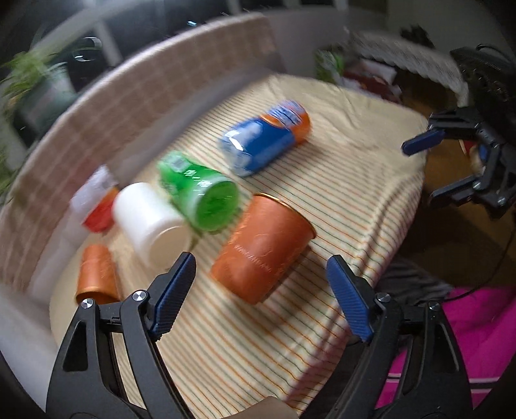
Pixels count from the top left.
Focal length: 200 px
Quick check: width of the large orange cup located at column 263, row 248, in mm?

57

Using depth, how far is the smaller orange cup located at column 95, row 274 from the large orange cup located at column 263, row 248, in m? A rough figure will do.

0.21

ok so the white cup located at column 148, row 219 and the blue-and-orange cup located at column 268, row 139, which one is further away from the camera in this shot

blue-and-orange cup

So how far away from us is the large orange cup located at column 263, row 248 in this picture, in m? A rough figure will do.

0.15

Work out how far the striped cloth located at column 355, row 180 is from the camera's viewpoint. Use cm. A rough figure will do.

24

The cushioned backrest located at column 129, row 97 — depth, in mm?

263

